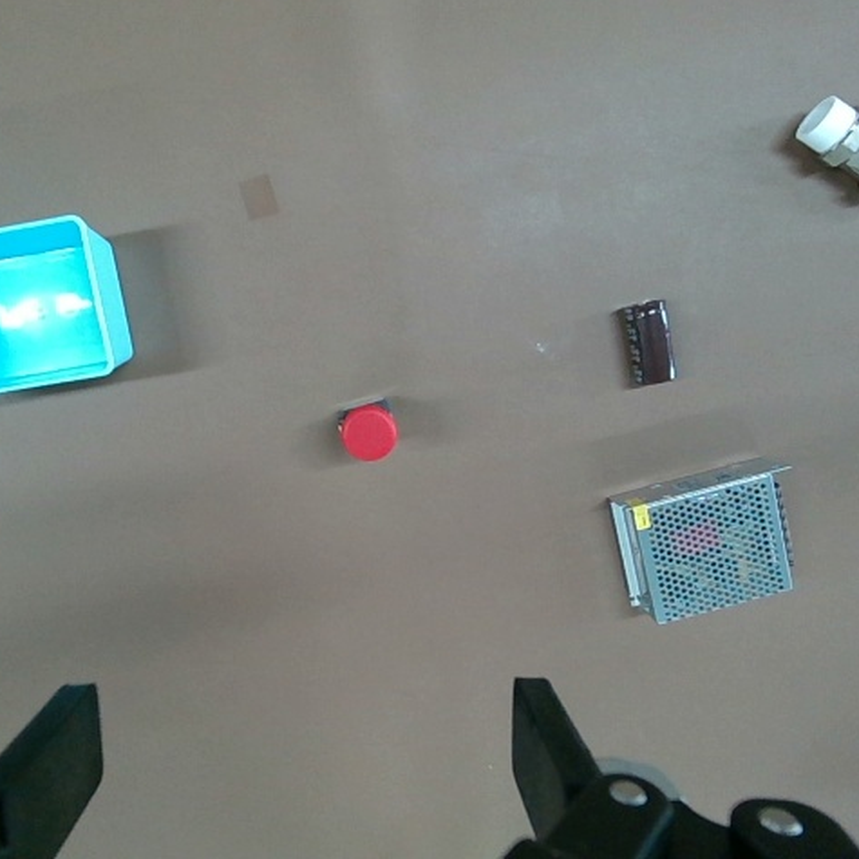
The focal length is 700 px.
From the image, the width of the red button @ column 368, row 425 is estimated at 39 millimetres.
